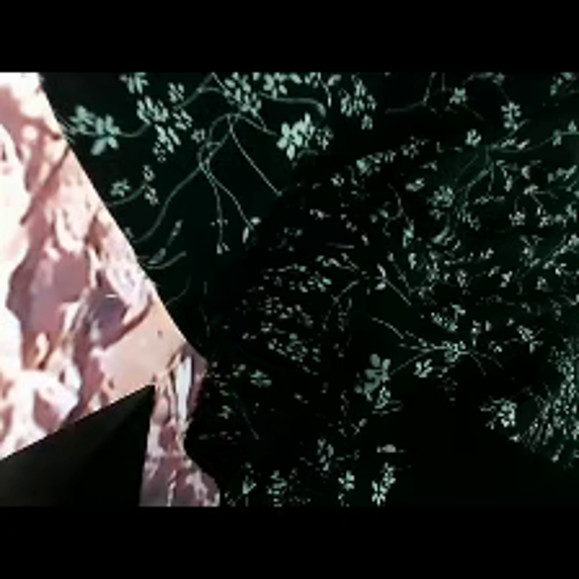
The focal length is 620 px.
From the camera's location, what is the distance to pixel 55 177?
148 mm

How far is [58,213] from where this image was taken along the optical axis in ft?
0.49

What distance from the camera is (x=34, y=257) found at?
0.15 metres

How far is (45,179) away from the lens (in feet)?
0.48
